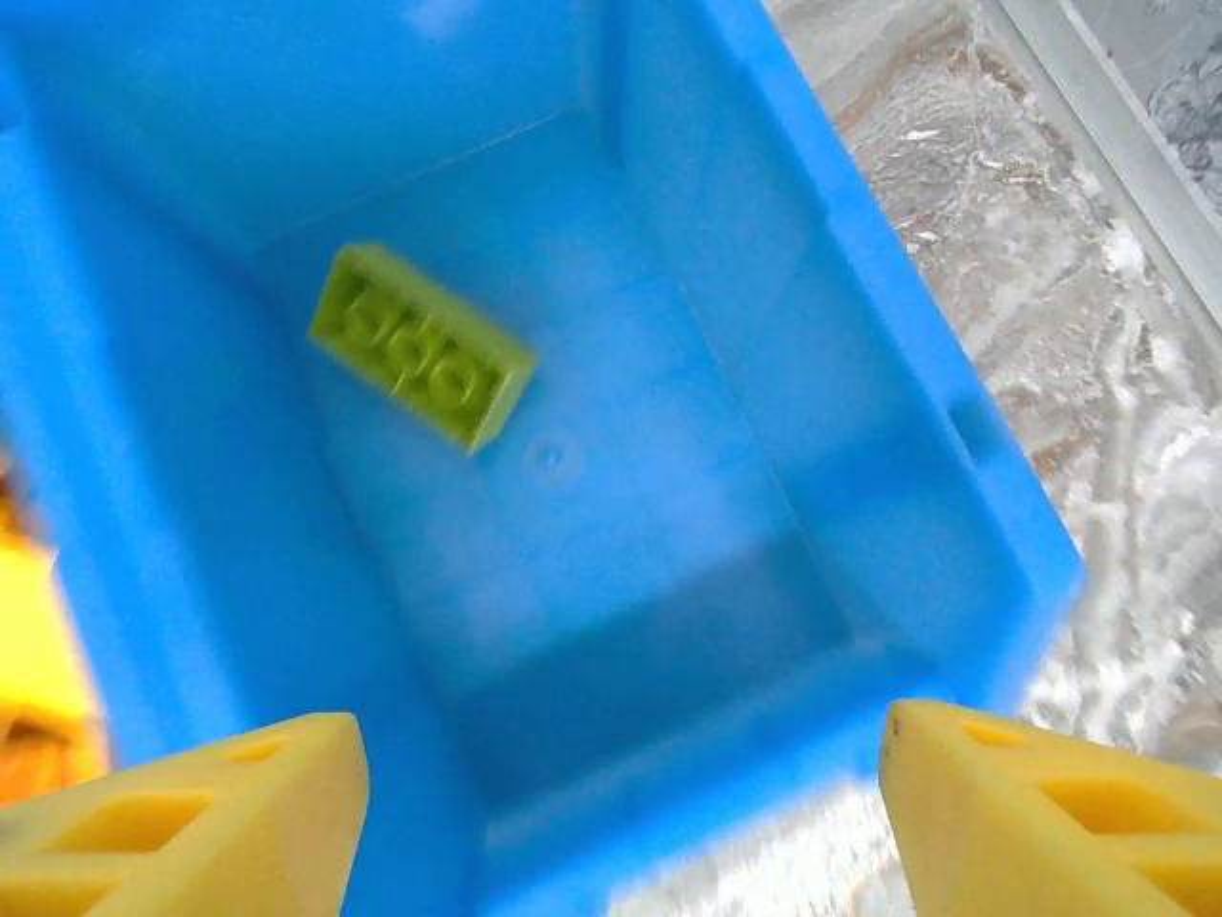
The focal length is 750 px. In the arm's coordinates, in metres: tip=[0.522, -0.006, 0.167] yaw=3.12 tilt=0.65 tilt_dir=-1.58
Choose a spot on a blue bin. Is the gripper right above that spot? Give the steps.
Blue bin: pixel (753, 520)
Where the gripper would land: (625, 670)
Error right in the picture ≈ 0.041 m
Error up in the picture ≈ 0.046 m
Picture right, in the arm's axes = (cos(yaw), sin(yaw)) = (cos(3.12), sin(3.12)) = (-1.000, 0.022)
Picture up, in the arm's axes = (-sin(yaw), cos(yaw)) = (-0.022, -1.000)
Move = error right × picture right + error up × picture up = 0.041 × (-1.000, 0.022) + 0.046 × (-0.022, -1.000) = (-0.042, -0.045) m
Goal = tip + move = (0.522, -0.006) + (-0.042, -0.045) = (0.480, -0.051) m
Length of the move = √((-0.042)² + (-0.045)²) = 0.062 m
Lined up (within 0.02 m)? 0.062 ≥ 0.02, so no
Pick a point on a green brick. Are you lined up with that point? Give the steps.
Green brick: pixel (401, 329)
Where the gripper would land: (625, 670)
Error right in the picture ≈ -0.061 m
Error up in the picture ≈ 0.096 m
Picture right, in the arm's axes = (cos(yaw), sin(yaw)) = (cos(3.12), sin(3.12)) = (-1.000, 0.022)
Picture up, in the arm's axes = (-sin(yaw), cos(yaw)) = (-0.022, -1.000)
Move = error right × picture right + error up × picture up = -0.061 × (-1.000, 0.022) + 0.096 × (-0.022, -1.000) = (0.059, -0.097) m
Goal = tip + move = (0.522, -0.006) + (0.059, -0.097) = (0.581, -0.103) m
Length of the move = √(0.059² + (-0.097)²) = 0.114 m
Lined up (within 0.02 m)? 0.114 ≥ 0.02, so no
